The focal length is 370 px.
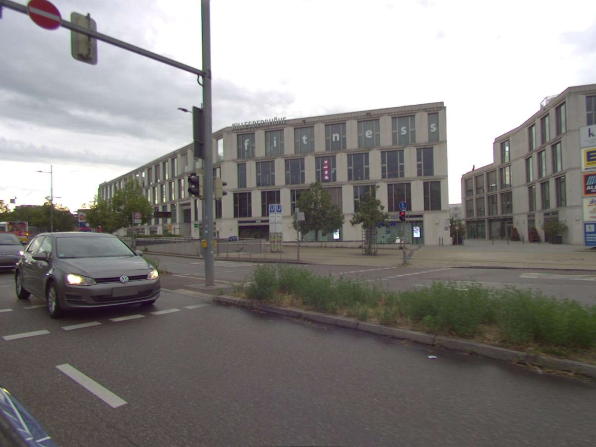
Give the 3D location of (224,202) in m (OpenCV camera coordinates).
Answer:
(-10.20, -2.84, 51.86)

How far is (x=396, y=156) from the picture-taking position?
44.7 meters

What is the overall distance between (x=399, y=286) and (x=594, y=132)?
2819 centimetres

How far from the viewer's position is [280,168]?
49.3 m

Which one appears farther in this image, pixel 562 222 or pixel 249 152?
pixel 249 152

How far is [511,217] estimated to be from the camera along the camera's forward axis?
56.7 metres

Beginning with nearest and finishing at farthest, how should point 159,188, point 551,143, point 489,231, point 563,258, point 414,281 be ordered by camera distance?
point 414,281 < point 563,258 < point 551,143 < point 489,231 < point 159,188

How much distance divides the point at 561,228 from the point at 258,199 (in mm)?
35817

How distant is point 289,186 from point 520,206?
1338 inches

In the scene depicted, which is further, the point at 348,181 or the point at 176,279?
the point at 348,181

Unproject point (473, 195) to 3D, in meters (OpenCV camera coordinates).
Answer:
(32.43, -5.02, 67.90)

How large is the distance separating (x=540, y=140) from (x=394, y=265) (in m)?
39.3

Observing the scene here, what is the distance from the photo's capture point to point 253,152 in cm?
5134

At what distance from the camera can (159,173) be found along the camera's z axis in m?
70.8

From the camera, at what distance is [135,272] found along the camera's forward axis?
7144mm

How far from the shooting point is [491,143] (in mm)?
60716

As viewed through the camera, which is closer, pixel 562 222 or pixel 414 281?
pixel 414 281

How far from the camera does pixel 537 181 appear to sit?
1858 inches

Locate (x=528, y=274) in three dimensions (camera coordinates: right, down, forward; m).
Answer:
(8.70, 1.86, 13.84)

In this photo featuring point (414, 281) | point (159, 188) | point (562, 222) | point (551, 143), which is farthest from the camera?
point (159, 188)

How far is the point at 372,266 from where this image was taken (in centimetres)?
1878

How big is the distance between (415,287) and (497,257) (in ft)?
50.1

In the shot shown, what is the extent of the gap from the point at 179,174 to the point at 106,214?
29170mm
